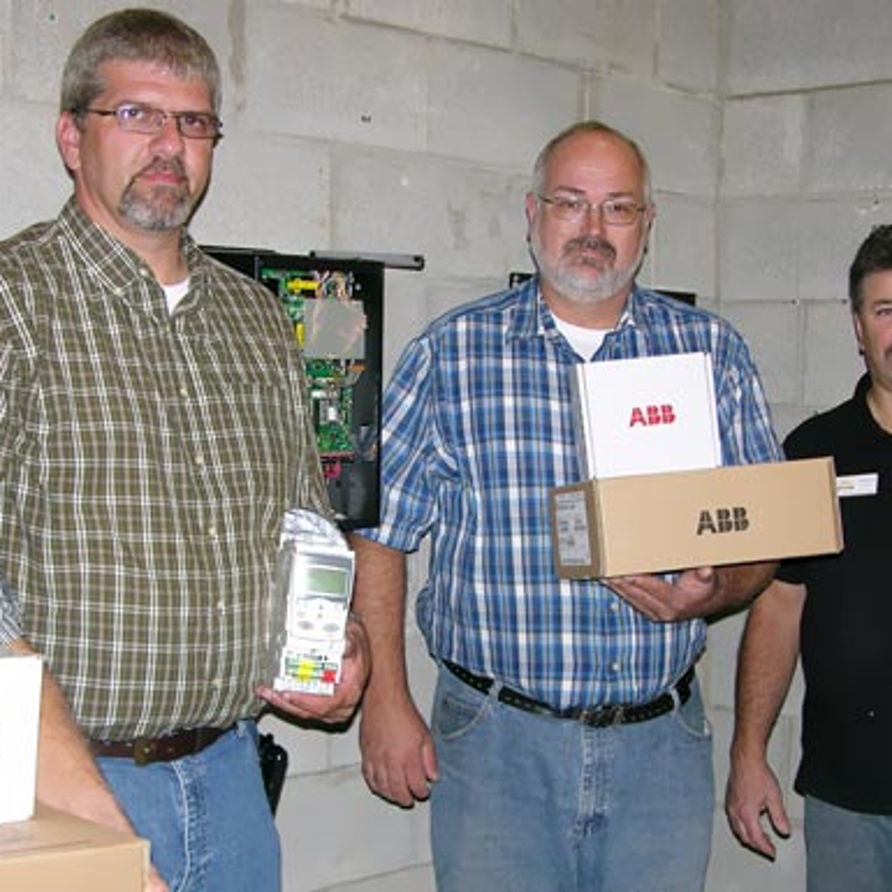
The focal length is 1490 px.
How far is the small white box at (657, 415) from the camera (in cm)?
251.4
